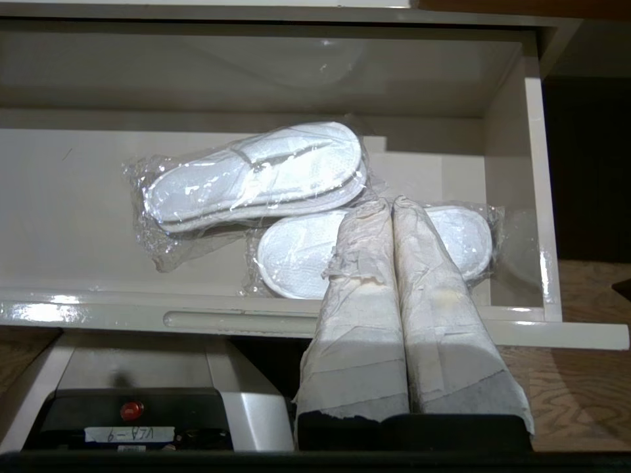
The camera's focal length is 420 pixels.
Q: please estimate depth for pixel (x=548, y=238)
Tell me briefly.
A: 33.2 centimeters.
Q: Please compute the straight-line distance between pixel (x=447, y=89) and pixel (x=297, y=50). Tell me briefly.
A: roughly 17.8 centimeters
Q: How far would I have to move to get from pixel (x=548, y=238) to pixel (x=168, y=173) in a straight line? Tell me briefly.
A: Around 42.5 centimeters.
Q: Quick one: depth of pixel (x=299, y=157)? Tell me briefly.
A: About 49.6 centimeters from the camera.
